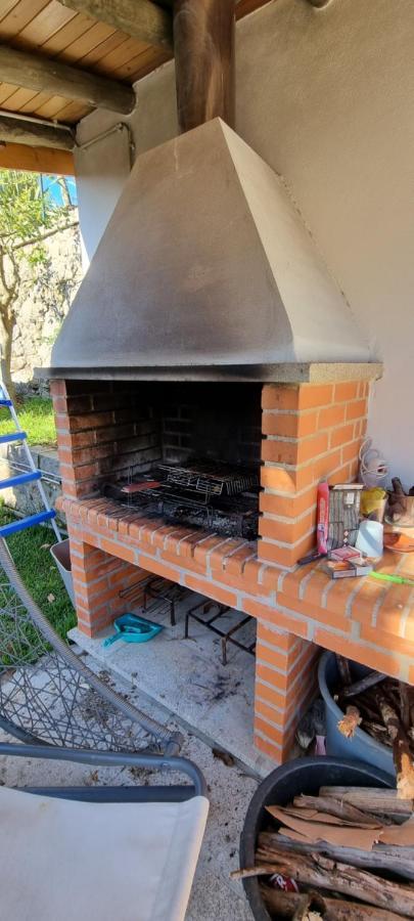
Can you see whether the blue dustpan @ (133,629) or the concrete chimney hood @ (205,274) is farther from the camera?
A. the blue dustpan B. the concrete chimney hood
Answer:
A
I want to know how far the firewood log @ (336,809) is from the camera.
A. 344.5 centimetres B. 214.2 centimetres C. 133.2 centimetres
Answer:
C
